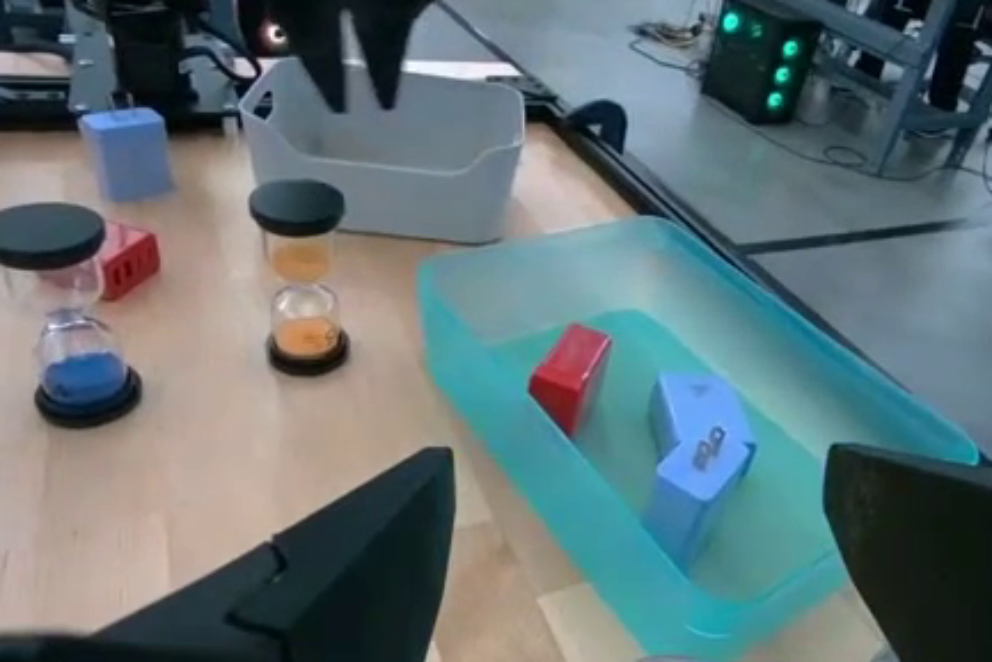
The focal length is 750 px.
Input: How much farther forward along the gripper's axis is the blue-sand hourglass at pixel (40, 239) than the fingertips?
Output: Around 213mm.
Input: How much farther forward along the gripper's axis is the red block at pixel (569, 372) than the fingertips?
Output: Around 261mm.
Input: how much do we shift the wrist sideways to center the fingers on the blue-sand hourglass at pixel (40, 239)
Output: Left: 239mm.
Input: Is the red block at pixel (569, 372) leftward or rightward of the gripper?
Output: Left.
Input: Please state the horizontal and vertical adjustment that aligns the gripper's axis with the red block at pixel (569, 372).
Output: Left: 16mm; down: 88mm.
